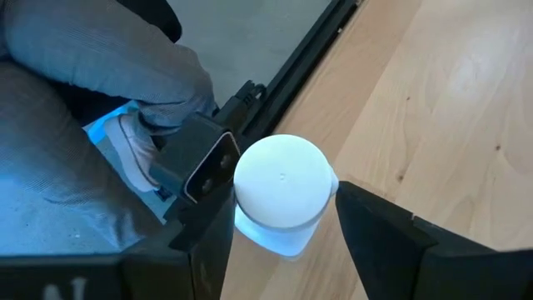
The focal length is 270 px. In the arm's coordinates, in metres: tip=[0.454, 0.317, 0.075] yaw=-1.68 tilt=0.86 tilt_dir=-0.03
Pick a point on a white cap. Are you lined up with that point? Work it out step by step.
White cap: pixel (286, 182)
Where the gripper would land if it went straight down: (290, 195)
Offset right in the picture ~ -0.001 m
Offset up in the picture ~ 0.004 m
Picture right, in the arm's axes = (cos(yaw), sin(yaw)) = (cos(-1.68), sin(-1.68)) = (-0.109, -0.994)
Picture up, in the arm's axes = (-sin(yaw), cos(yaw)) = (0.994, -0.109)
Move = offset right * picture right + offset up * picture up = -0.001 * (-0.109, -0.994) + 0.004 * (0.994, -0.109) = (0.004, 0.001) m
New position = tip + move = (0.454, 0.317) + (0.004, 0.001) = (0.458, 0.318) m
Distance to move = sqrt(0.004**2 + 0.001**2) = 0.004 m
Lined up (within 0.02 m)? 0.004 < 0.02, so yes
